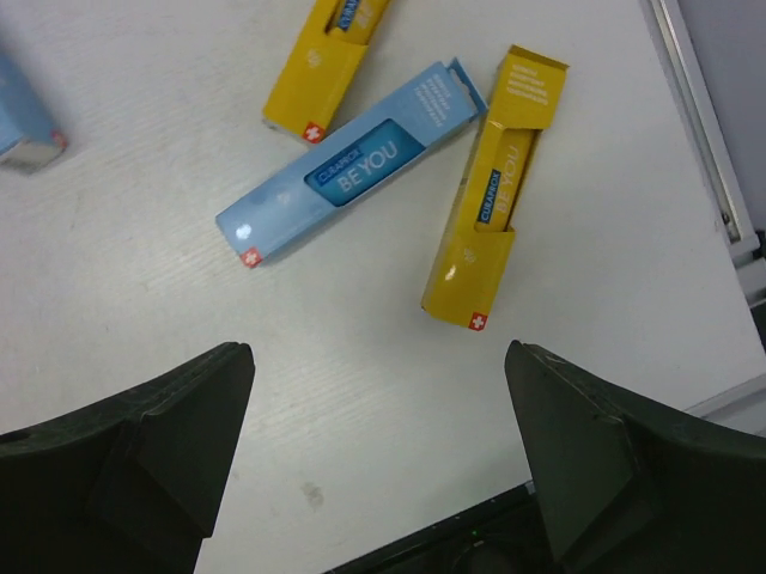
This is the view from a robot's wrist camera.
what's the forward distance to the metal rail at pixel (706, 133) from the fingertips along the gripper's pointing direction
Tell me briefly.
Roughly 20.0 cm ahead of the tips.

How far should the hand move laterally to line up with the light blue carton at pixel (354, 160)? Tell me briefly.
Maybe 1.2 cm to the left.

Do we move right or left to line up with the metal rail at pixel (706, 133)? Tell me briefly.
Should be right.

Compute the distance along the gripper's forward axis from the finger tips to the light blue carton at pixel (354, 160). Tell me briefly.
It's 15.1 cm.

